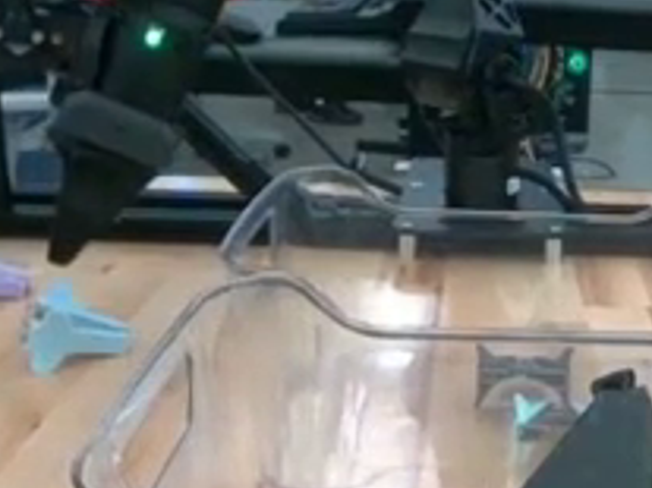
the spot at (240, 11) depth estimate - 142 centimeters.
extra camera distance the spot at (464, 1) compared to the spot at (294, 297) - 27 centimeters.
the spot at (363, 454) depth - 49 centimeters.
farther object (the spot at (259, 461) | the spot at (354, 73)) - The spot at (354, 73).
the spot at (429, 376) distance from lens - 51 centimeters.
